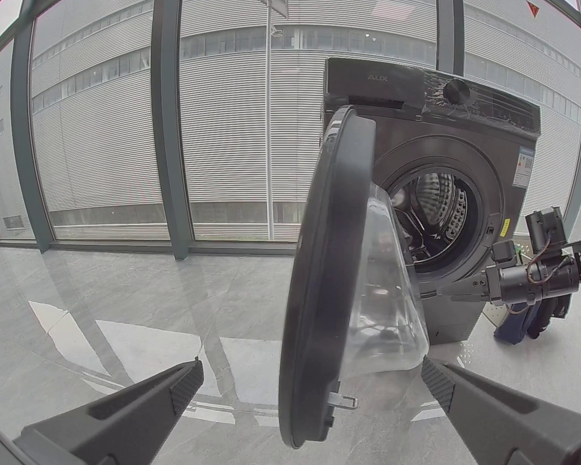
quick q: pixel (223, 125) under 200 cm from the cam?
Answer: yes
quick q: pixel (472, 86) under 86 cm from the cam?
Answer: yes
quick q: pixel (190, 275) under 180 cm from the cam?
Answer: yes
